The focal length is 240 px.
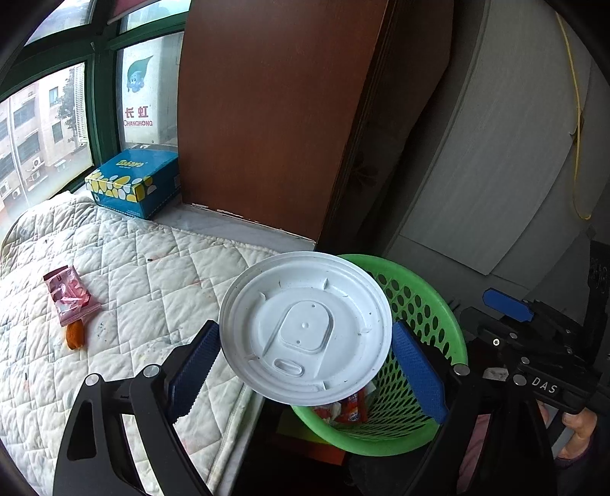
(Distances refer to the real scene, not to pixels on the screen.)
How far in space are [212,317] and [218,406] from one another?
11.7 centimetres

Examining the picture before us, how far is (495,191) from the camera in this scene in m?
0.434

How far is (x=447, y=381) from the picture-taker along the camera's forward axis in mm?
66

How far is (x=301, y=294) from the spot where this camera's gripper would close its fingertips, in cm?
1.7

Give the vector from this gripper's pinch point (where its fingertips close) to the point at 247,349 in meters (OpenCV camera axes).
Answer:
(-0.030, 0.012, -0.016)

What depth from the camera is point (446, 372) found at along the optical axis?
0.227ft

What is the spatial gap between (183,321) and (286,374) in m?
0.222

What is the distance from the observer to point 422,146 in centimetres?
50.3

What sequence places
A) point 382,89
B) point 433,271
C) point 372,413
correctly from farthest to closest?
point 433,271, point 382,89, point 372,413

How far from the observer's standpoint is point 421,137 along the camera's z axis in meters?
0.506

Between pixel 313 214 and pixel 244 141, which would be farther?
pixel 313 214

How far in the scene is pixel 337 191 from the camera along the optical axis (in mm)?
359

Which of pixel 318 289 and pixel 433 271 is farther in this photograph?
pixel 433 271

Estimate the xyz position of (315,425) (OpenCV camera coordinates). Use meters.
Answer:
(0.009, 0.149, 0.173)

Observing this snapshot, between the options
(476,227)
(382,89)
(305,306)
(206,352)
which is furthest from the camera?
(476,227)

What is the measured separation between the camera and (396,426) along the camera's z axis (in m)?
0.241

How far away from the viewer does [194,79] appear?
25.9 cm

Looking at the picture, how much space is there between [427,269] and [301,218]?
0.490 meters

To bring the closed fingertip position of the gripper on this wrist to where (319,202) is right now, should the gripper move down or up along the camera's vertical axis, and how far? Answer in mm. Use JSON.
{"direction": "up", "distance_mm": 126}

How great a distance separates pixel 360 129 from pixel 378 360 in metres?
0.297

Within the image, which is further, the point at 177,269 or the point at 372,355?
the point at 177,269

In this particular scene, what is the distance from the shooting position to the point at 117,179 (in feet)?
1.103

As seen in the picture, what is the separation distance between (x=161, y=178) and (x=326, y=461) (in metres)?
0.695

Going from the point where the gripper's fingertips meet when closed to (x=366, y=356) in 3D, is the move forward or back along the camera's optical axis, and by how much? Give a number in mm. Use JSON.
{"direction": "back", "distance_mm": 19}

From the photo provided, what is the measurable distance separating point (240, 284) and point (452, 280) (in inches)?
30.04

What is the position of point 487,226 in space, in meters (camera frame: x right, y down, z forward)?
(0.509, -0.092, 0.505)

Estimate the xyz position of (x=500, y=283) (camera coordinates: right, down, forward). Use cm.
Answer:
(69.7, 8.5, 61.7)
